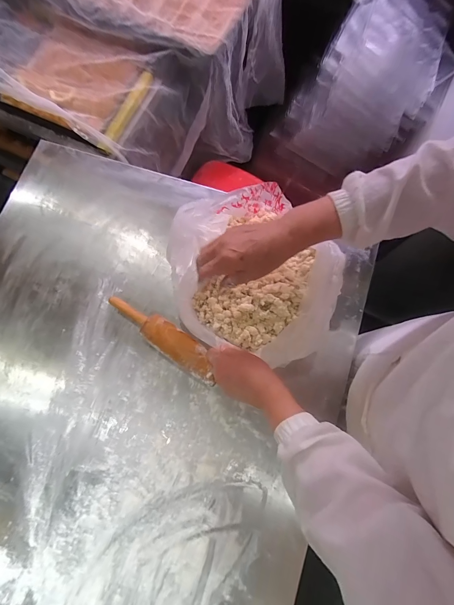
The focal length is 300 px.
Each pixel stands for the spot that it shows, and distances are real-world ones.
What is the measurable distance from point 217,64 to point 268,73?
0.238 meters

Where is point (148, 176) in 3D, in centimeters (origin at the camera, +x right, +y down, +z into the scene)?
(-17.5, -28.3, 66.4)

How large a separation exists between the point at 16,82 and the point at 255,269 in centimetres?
80.7

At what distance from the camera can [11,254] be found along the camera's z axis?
63.6 centimetres

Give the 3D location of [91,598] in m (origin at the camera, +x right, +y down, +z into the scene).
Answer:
(-0.222, 0.486, 0.484)

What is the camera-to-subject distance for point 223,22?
2.328 ft

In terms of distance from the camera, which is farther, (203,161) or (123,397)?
(203,161)

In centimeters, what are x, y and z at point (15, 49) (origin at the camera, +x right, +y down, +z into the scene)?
(-53.7, -64.4, 75.1)

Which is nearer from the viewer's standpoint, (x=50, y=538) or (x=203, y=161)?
(x=50, y=538)

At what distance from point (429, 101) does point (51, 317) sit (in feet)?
3.286

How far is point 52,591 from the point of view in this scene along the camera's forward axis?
0.490m

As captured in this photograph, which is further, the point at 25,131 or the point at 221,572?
the point at 25,131

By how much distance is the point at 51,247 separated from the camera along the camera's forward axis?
64.8cm

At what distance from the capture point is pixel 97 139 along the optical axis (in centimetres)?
68.8

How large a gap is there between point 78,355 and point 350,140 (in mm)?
912

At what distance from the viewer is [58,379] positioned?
1.870 ft

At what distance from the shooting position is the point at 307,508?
0.305 meters

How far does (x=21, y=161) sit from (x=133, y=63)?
0.675 metres

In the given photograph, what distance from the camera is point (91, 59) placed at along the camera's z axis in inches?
29.18

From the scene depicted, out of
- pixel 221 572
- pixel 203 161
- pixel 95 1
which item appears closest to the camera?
pixel 221 572

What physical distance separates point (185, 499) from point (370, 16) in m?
1.072

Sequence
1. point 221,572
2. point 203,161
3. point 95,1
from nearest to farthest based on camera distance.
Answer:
point 221,572
point 95,1
point 203,161

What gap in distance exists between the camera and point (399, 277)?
1043 millimetres
